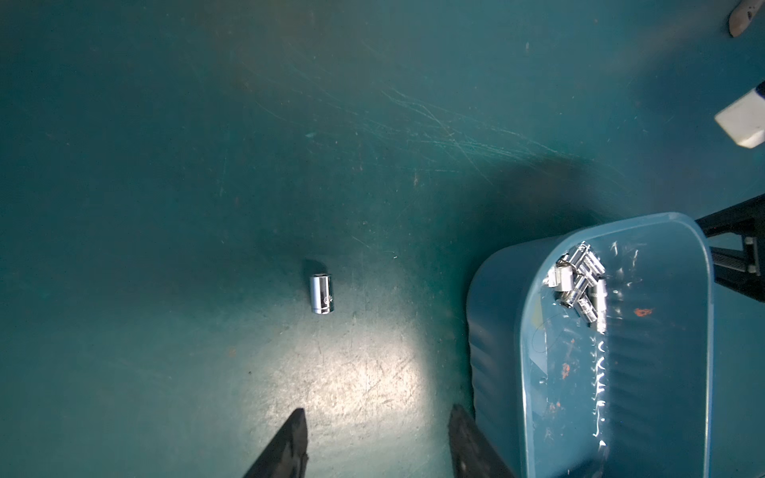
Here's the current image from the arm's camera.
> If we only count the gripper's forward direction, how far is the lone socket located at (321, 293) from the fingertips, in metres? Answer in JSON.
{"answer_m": 0.063}
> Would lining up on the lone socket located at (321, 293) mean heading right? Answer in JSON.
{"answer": false}
